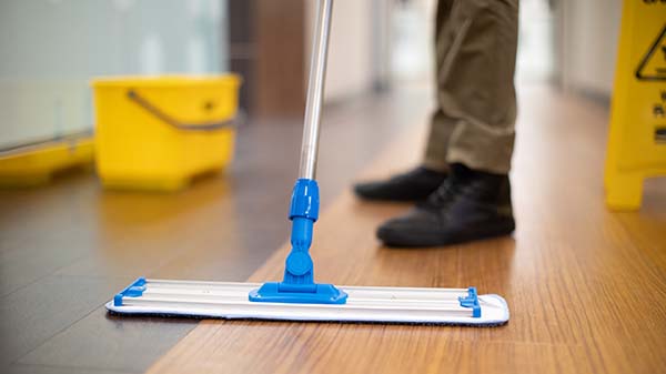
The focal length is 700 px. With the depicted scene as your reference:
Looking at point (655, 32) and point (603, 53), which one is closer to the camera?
point (655, 32)

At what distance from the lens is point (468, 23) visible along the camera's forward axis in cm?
117

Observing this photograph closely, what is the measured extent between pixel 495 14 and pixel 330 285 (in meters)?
0.56

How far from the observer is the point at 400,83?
27.0ft

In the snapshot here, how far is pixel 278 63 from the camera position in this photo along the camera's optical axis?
152 inches

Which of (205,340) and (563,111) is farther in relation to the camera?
(563,111)

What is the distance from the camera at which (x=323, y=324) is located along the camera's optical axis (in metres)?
0.82

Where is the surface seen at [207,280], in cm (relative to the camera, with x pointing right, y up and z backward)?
(-18, -13, -100)

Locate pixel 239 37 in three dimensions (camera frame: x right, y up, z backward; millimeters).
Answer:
(-513, 819, -3852)

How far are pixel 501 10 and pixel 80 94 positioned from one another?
1.37 m

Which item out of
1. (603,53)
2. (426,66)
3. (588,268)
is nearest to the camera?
(588,268)

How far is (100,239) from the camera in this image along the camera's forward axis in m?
1.26

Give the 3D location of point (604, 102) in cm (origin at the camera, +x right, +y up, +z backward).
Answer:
(168, 52, -436)

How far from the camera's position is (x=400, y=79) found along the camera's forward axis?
8680 millimetres

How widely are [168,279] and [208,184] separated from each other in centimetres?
85

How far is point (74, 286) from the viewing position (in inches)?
38.5

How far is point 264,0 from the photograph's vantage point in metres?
3.80

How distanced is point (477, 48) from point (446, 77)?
0.10 metres

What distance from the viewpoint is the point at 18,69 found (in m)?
1.74

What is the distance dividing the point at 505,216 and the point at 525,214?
22 centimetres

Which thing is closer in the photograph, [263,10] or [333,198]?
[333,198]

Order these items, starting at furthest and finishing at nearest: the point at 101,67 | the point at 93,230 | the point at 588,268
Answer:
the point at 101,67, the point at 93,230, the point at 588,268

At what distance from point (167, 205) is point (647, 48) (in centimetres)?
105
